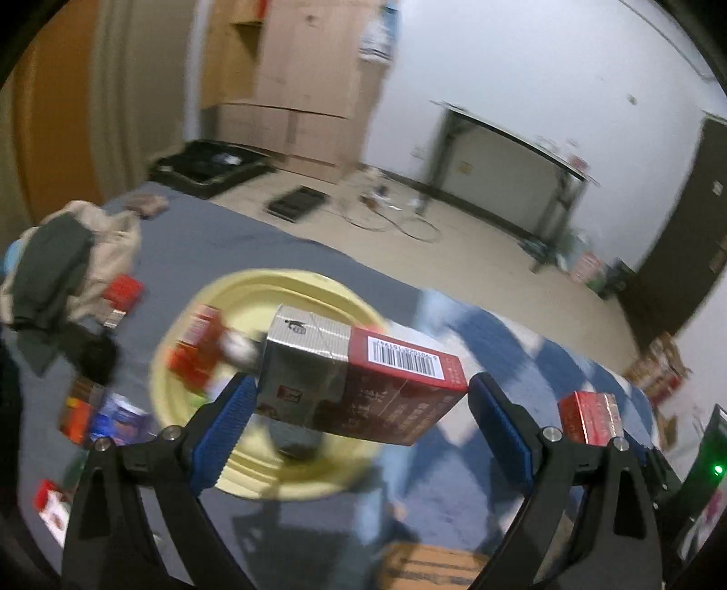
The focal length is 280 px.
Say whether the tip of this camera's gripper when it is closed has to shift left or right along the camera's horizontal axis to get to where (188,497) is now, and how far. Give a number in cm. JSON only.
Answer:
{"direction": "left", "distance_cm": 4.0}

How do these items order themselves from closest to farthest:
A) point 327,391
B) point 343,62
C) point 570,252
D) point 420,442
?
1. point 327,391
2. point 420,442
3. point 343,62
4. point 570,252

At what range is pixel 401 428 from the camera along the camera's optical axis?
125mm

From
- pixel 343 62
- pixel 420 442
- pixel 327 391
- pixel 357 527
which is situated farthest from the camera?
pixel 343 62

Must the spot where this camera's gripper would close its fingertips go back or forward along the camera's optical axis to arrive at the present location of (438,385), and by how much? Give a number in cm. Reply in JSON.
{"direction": "back", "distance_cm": 2.4}

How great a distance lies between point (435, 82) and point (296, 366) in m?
1.978

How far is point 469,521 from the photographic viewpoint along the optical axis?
21.6 cm

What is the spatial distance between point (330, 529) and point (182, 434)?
227mm

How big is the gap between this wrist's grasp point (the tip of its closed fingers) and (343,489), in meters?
0.186

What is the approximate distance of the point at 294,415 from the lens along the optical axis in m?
0.118

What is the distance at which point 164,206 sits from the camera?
464mm

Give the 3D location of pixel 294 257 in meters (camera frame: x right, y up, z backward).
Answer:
(-0.103, 0.066, -0.434)

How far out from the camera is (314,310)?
1.175ft

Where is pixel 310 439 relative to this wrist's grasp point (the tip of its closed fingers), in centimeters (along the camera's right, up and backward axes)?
(-4.6, -9.8, -10.8)

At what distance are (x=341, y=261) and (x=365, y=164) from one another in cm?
176.8

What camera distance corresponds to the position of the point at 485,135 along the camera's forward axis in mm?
1479

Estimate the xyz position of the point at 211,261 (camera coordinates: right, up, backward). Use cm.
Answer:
(-23.4, 5.9, -39.6)

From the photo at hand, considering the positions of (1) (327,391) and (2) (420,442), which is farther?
(2) (420,442)

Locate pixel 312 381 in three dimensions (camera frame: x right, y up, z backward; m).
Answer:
(-0.018, -0.032, -0.105)

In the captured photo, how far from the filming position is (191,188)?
124.5 centimetres

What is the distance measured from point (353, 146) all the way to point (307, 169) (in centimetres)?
34.5

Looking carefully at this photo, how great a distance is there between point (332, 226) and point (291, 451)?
48.22 inches

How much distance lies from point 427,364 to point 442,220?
168.6 cm

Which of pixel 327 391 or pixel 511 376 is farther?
pixel 511 376

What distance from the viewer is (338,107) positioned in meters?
1.347

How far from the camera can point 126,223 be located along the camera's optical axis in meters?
0.376

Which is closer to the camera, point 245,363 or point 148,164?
point 245,363
